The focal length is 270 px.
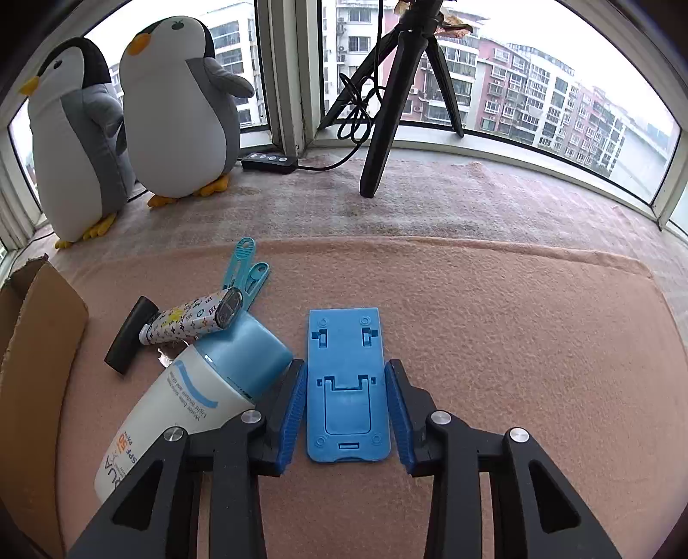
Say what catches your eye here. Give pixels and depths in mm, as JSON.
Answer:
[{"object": "pink felt mat", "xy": [495, 327], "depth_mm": 141}, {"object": "white sunscreen bottle", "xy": [189, 400], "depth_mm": 89}]

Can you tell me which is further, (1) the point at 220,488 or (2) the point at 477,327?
(2) the point at 477,327

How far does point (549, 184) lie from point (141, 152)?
1.672 ft

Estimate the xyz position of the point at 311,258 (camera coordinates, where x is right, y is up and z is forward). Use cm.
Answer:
(-2.2, 2.6, 17.3)

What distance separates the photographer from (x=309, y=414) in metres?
0.110

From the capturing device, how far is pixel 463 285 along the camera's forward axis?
159 millimetres

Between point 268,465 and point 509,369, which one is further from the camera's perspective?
point 509,369

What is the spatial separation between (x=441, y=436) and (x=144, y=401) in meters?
0.123

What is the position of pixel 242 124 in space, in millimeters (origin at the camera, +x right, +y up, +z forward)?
(-135, 230, 276)

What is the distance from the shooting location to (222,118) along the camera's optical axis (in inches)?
7.43

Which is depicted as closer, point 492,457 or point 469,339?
point 492,457

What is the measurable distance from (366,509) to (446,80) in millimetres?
356

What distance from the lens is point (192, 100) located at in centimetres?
15.6

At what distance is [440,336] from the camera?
138 millimetres

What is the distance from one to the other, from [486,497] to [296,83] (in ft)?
1.197

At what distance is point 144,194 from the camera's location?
10.22 inches

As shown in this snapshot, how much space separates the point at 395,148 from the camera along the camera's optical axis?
287 mm

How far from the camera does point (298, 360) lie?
114mm
